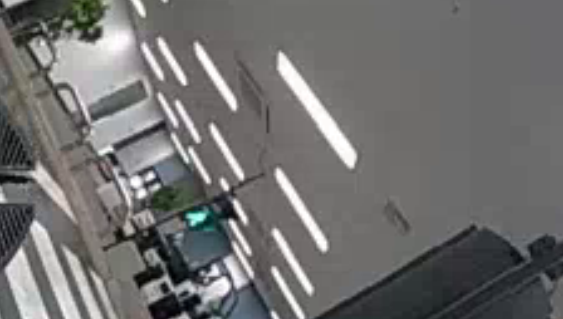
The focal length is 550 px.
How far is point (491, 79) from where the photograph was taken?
9.308ft

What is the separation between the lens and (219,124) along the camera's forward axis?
25.409 feet

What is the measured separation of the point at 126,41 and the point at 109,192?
2.158 meters

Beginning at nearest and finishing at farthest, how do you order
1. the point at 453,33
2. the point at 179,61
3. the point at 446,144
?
the point at 453,33 < the point at 446,144 < the point at 179,61

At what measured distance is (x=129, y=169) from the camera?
302.94 inches

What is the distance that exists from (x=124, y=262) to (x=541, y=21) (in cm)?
579.3

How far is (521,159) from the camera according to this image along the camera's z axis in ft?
9.521

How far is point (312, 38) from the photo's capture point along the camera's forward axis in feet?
14.367

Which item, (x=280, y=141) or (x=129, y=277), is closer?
(x=280, y=141)

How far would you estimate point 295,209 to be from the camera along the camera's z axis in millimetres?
6811

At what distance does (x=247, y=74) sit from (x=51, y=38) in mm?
2923

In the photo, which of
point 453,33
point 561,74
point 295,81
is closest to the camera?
point 561,74

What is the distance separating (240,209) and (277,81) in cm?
336.6

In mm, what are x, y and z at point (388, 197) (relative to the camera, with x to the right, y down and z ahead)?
(828, 304, 4481)

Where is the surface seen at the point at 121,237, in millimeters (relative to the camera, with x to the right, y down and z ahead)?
(-2177, 1060, 7191)

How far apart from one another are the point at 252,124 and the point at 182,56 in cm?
166.4

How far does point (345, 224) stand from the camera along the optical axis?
5637mm

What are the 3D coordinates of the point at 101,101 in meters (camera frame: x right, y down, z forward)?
(-2.550, -0.824, 7.513)

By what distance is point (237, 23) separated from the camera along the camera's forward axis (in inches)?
224.43

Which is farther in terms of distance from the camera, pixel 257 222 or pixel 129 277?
pixel 257 222

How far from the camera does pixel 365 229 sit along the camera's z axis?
17.138 ft

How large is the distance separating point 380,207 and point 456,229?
0.957 meters

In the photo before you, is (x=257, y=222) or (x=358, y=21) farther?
(x=257, y=222)
